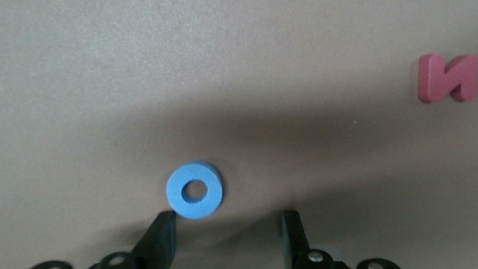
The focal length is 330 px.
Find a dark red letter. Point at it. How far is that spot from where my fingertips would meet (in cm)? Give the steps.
Where the fingertips would meet: pixel (228, 227), depth: about 16.4 cm
Dark red letter: pixel (447, 77), depth: about 15.4 cm
Forward = object depth - fingertip depth = 15.4 - 16.4 = -1.0 cm
Right of the fingertips: about 10.4 cm
Down from the fingertips: about -7.4 cm
Total distance = sqrt(forward^2 + right^2 + down^2) = sqrt((-1.0)^2 + 10.4^2 + (-7.4)^2) = 12.8 cm
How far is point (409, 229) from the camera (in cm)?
16.7
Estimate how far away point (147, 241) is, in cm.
12.9
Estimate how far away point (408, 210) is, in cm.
16.6
